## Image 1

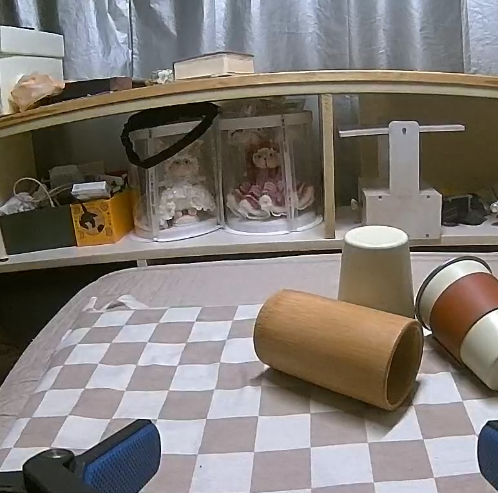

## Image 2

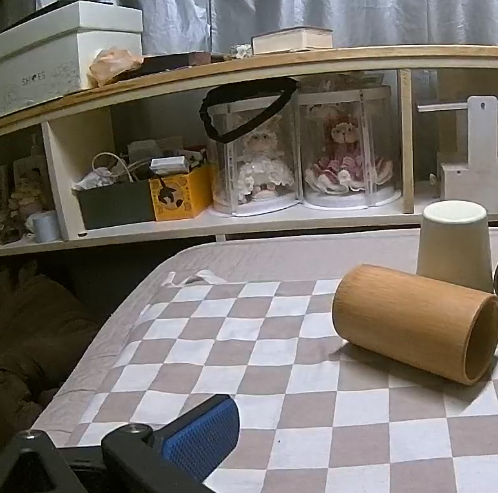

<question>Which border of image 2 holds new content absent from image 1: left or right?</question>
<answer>Left</answer>
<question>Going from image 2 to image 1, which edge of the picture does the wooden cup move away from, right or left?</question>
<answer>Right</answer>
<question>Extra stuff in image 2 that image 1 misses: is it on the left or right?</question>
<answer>Left</answer>
